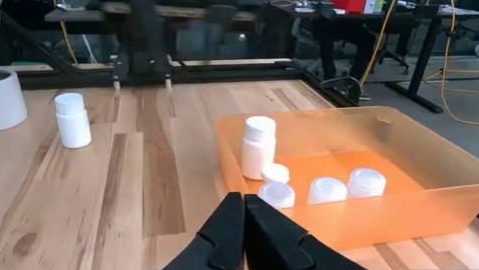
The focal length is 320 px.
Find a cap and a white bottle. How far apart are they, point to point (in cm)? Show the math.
Cap: at (328, 190), depth ≈ 28.8 cm
White bottle: at (74, 127), depth ≈ 45.2 cm
Offset across the image ≈ 30.7 cm
Depth offset = 45.2 − 28.8 = 16.4 cm
Distance = √(offset across the image² + depth offset²) = √(30.7² + 16.4²) = 34.8 cm
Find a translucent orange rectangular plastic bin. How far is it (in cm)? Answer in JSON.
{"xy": [335, 140], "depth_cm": 46.0}
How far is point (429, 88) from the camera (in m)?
3.387
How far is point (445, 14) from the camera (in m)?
2.680
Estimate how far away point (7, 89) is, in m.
0.495
